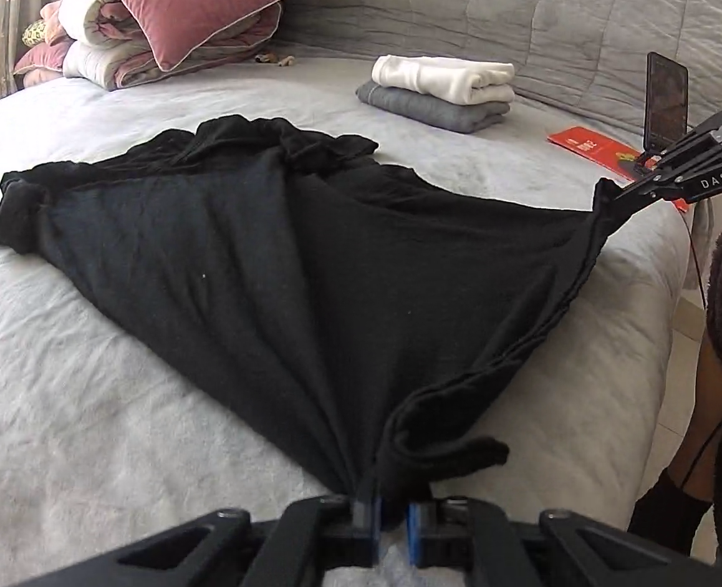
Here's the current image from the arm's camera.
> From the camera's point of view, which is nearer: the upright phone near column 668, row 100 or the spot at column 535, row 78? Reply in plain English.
Between the upright phone near column 668, row 100 and the spot at column 535, row 78, the one more in the foreground is the upright phone near column 668, row 100.
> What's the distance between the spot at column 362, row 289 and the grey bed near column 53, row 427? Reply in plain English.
The real-world distance between the spot at column 362, row 289 and the grey bed near column 53, row 427 is approximately 0.185 meters.
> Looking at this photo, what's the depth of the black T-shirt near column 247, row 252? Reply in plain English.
The range from the camera to the black T-shirt near column 247, row 252 is 0.300 meters.
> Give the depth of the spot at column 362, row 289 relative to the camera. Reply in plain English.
Measured from the camera, the spot at column 362, row 289 is 0.274 meters away.
